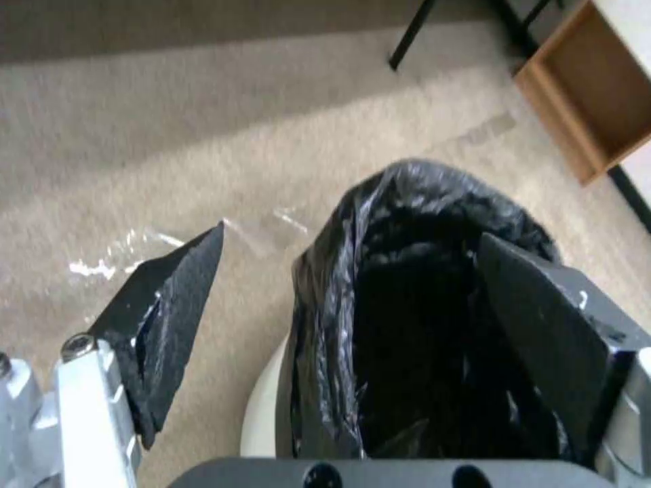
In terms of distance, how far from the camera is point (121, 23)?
0.51 m

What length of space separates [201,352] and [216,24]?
0.46m

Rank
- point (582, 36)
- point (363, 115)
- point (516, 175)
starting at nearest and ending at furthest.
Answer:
point (363, 115) < point (516, 175) < point (582, 36)

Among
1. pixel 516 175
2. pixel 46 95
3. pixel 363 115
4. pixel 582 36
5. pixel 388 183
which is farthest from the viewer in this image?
pixel 582 36

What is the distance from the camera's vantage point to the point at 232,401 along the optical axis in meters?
0.40

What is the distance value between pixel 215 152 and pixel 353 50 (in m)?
0.45

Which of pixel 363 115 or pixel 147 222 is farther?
pixel 363 115

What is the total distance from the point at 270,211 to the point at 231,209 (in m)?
0.06

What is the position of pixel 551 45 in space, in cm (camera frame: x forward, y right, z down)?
(119.2, 82.5, -54.1)

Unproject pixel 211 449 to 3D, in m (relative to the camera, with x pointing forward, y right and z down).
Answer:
(0.373, -0.129, 0.175)

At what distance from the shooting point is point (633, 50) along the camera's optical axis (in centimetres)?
102.1

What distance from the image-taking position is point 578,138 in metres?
1.19

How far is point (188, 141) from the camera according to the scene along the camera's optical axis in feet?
1.63

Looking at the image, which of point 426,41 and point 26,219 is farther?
point 426,41

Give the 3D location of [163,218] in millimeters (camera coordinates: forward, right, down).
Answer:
(437, -214, -24)

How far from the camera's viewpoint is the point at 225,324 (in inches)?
16.87

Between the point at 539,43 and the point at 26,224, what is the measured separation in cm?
176.1

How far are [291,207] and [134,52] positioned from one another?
0.30 meters

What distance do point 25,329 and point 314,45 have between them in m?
0.64

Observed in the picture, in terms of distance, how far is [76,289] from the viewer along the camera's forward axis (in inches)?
14.27

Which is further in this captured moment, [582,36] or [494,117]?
[582,36]

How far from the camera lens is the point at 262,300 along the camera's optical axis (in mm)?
465

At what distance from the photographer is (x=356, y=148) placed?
0.68 meters
